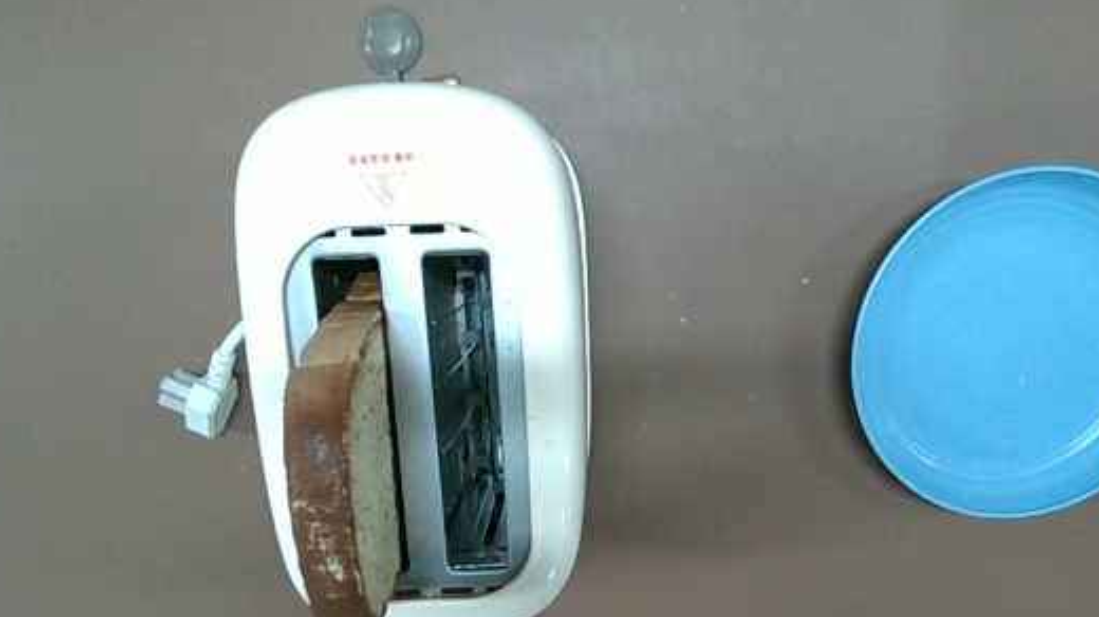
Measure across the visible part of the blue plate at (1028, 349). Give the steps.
Physical size: about 19.9 cm
Opposite edges: (1028, 167), (1028, 514)
Apparent size = 514 - 167 = 347 px
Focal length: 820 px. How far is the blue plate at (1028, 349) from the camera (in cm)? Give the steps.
Depth = focal length * physical size / apparent size = 820 * 19.9 / 347 = 47.0 cm
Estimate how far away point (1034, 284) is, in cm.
46.4
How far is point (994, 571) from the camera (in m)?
0.516
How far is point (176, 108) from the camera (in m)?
0.442
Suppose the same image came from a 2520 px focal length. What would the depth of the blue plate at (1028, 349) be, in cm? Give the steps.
Depth = focal length * physical size / apparent size = 2520 * 19.9 / 347 = 144.5 cm
